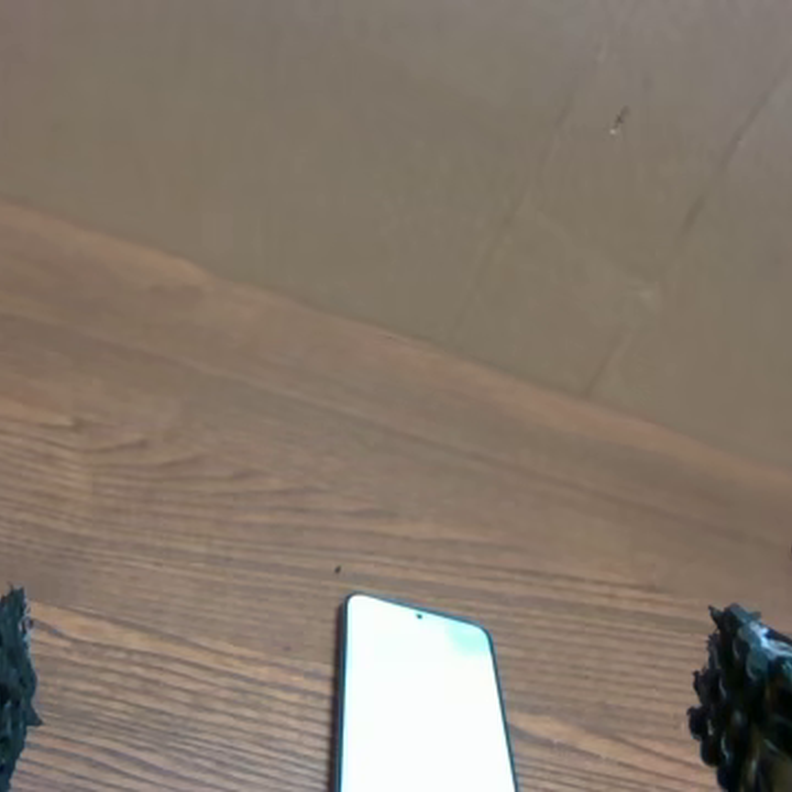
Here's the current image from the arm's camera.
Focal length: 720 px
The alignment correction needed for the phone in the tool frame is 2.0 cm right and 17.7 cm down.
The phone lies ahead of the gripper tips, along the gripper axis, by 12.5 cm.
